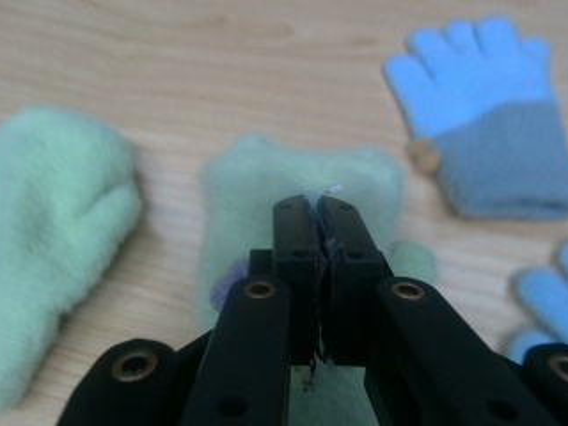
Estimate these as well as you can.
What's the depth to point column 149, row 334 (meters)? Somewhere near 0.144 m.
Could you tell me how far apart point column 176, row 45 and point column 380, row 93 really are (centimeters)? Around 12.0 cm.
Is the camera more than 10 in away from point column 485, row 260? No.
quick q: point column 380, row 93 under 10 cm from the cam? No.
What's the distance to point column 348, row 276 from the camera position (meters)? That's 0.075 m.
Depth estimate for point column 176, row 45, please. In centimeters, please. The camera is 22.3 cm from point column 176, row 45.
